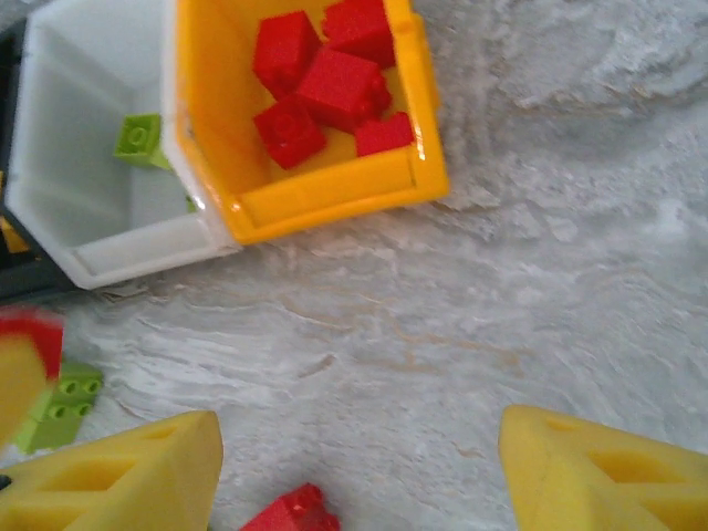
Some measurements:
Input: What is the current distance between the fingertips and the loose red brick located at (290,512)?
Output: 13.5cm
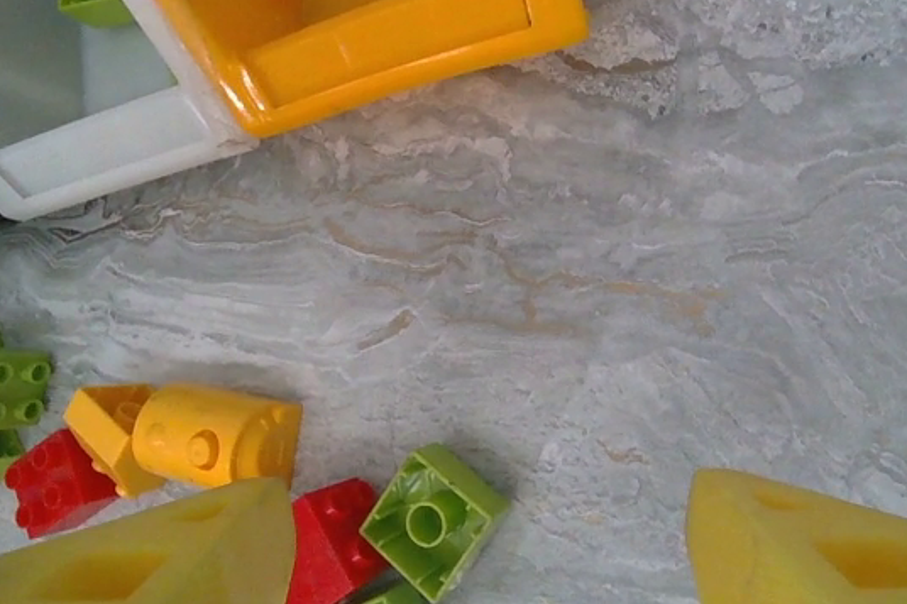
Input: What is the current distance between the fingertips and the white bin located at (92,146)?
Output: 21.8cm
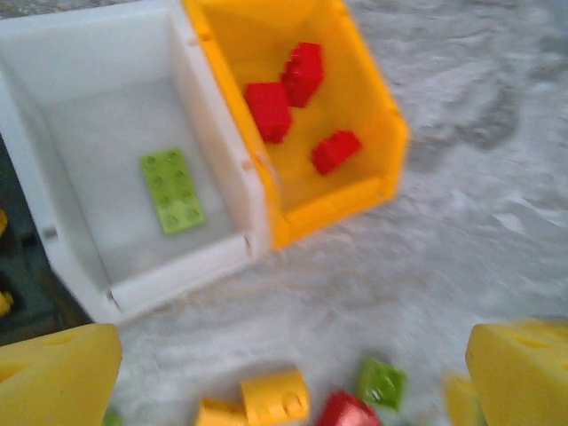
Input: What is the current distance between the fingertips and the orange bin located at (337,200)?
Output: 18.4cm
